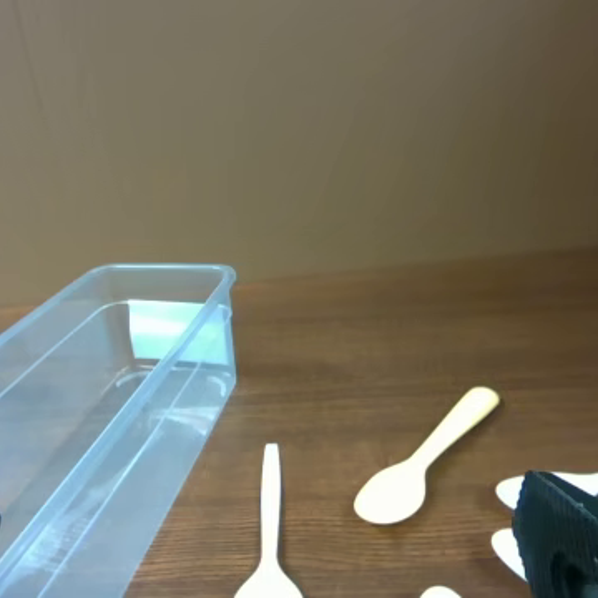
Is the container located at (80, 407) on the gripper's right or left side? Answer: left
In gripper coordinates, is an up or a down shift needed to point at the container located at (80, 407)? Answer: down
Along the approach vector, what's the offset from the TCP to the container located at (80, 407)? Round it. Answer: 28 centimetres
